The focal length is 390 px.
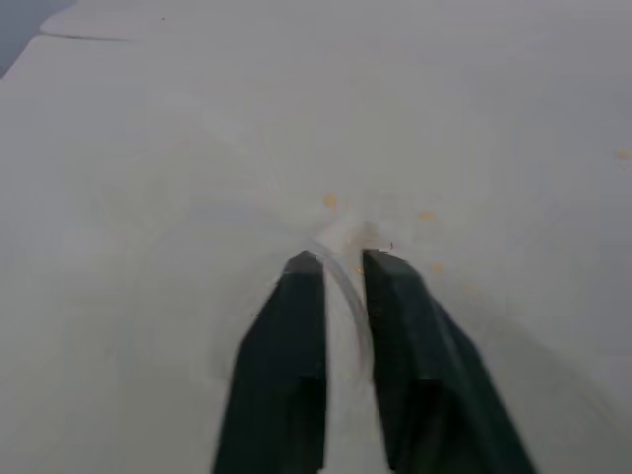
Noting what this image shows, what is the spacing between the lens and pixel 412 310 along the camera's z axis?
69mm

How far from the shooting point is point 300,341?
2.58 inches

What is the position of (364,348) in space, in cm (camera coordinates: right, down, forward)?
(1.3, 2.8, 9.8)

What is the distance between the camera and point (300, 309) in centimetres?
7.1

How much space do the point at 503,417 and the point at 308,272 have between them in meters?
0.043

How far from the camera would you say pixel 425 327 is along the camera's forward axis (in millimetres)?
66

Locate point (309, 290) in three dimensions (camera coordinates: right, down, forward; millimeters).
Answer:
(-1, 10, 76)

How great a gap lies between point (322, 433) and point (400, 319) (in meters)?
0.024

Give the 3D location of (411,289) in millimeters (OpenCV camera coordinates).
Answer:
(19, 10, 73)

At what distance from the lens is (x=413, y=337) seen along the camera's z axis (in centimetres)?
6.5

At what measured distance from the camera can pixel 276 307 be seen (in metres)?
0.072

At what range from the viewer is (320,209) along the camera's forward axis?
0.162 meters

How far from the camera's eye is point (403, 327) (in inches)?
2.64

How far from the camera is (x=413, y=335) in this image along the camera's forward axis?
0.065m
